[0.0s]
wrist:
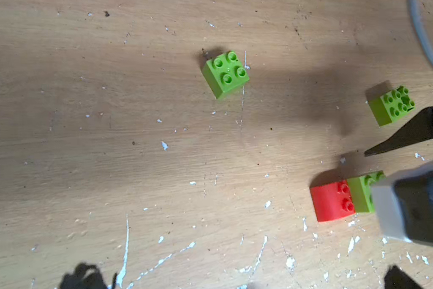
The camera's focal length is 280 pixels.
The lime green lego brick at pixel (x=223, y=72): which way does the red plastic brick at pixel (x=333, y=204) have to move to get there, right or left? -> Left
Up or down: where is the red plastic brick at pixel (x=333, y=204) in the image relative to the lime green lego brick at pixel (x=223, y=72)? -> Down
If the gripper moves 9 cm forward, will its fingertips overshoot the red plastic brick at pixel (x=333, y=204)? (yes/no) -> No
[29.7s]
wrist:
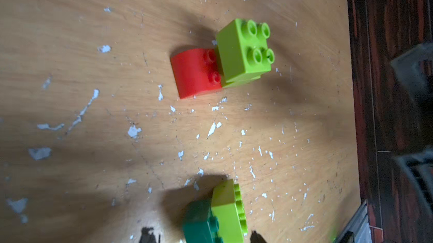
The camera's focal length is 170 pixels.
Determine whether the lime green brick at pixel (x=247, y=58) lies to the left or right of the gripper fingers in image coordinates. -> Right
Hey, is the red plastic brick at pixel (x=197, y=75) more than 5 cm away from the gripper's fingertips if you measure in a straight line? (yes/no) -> Yes
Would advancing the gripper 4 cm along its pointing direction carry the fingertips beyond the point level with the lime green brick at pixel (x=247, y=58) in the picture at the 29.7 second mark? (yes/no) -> No
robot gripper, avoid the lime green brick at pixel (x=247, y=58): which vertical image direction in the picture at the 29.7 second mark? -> Down
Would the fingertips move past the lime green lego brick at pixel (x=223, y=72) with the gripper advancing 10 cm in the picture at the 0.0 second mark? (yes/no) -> No
